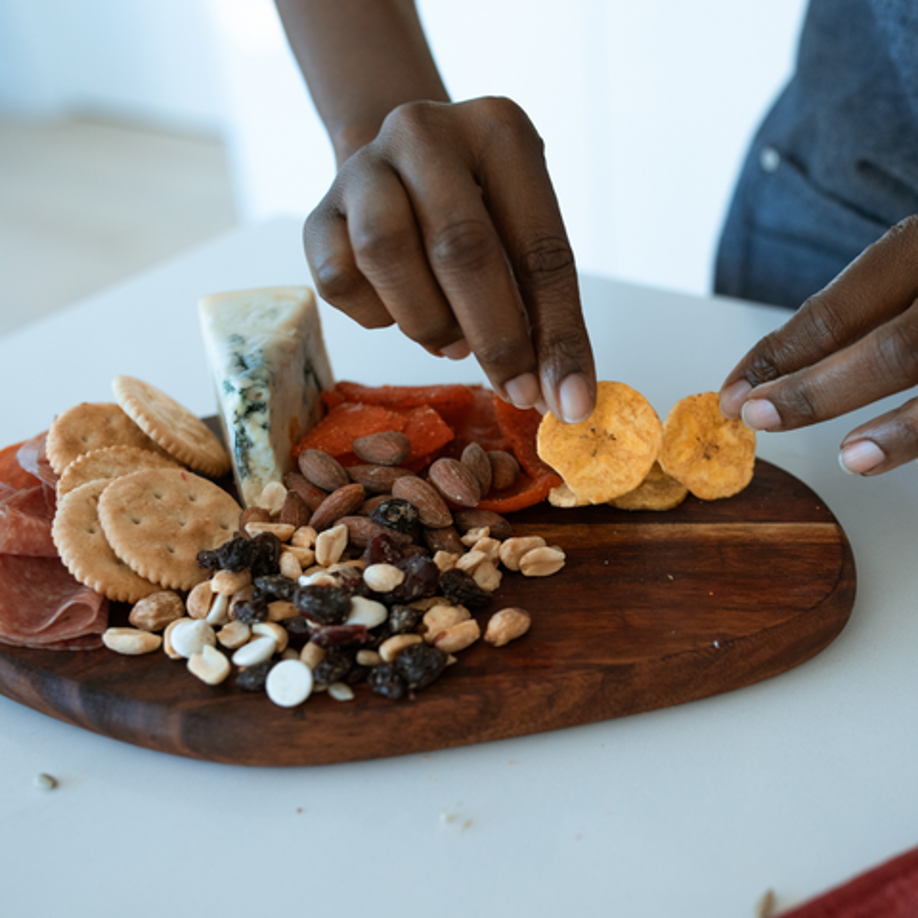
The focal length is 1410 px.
What's farther from the viewpoint: the blue cheese wedge or the raisin at (322, 605)?
The blue cheese wedge is further.
Camera distance of the round cracker at (167, 523) in inches? Roughly is fine.
About 20 in.
I'd like the distance from the camera to the fried banana chip at (605, 444). In inches, please. Roughly is fine.
Roughly 20 in.
Can you see whether the point at (827, 786) or the point at (718, 567) is farther from the camera?
That's the point at (718, 567).
What's the distance from my viewpoint to the point at (846, 88) in inches? Roughly is fine.
Its depth is about 26 in.
